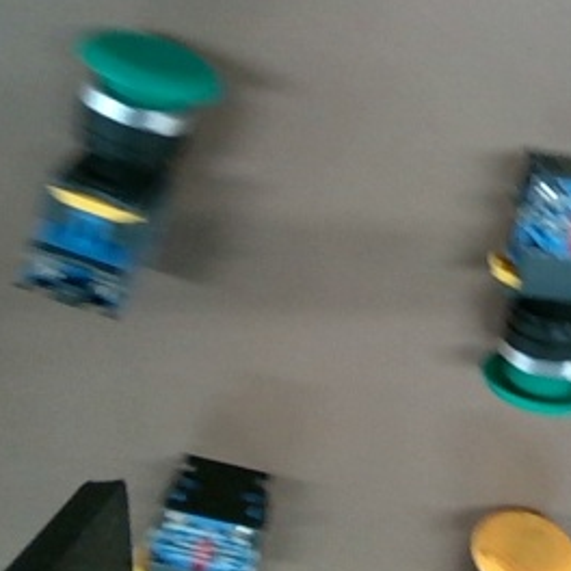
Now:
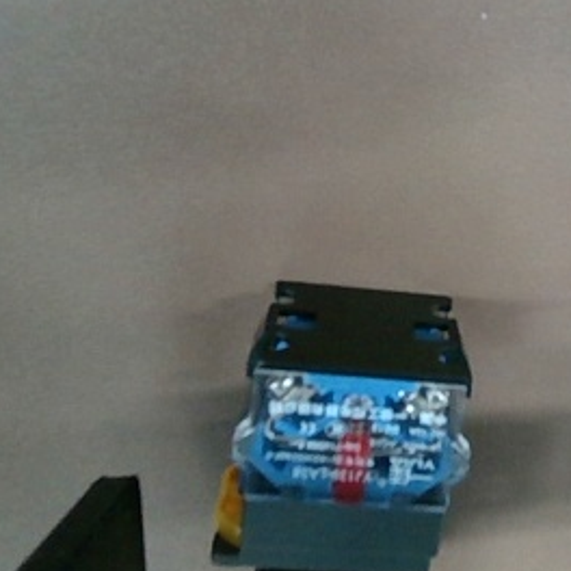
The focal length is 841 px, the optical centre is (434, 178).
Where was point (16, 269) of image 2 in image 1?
[57, 432]
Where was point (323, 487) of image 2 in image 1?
[187, 565]
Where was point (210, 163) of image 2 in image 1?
[159, 399]
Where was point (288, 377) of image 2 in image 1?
[177, 514]
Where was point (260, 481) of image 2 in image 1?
[157, 557]
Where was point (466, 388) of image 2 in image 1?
[259, 528]
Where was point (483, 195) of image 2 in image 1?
[289, 431]
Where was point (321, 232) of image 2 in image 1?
[208, 436]
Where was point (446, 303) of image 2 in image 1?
[265, 478]
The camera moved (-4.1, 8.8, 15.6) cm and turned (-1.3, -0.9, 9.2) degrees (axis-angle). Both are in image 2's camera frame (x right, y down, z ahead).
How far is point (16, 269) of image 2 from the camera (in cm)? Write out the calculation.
Match in image 1: (57, 432)
Lens distortion: small
Without the rotation = (57, 432) rotated by (1.3, 0.9, -9.2) degrees = (119, 465)
Parallax in y = 465 - 269 = 196 px
Pixels from centre = 465 - 178 = 287 px
Depth = (focal length * move down - pixels from centre * move ahead) / parallax = (841 * 8.8 - 287 * 15.6) / 196 = (7400.8 - 4477.2) / 196 = 2923.6 / 196 = 14.9 cm
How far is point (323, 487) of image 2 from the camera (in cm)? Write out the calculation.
Match in image 1: (187, 565)
Lens distortion: small
Without the rotation = (187, 565) rotated by (1.3, 0.9, -9.2) degrees = (266, 574)
Parallax in y = 574 - 487 = 87 px
Pixels from centre = 574 - 178 = 396 px
Depth = (focal length * move down - pixels from centre * move ahead) / parallax = (841 * 8.8 - 396 * 15.6) / 87 = (7400.8 - 6177.6) / 87 = 1223.2 / 87 = 14.1 cm
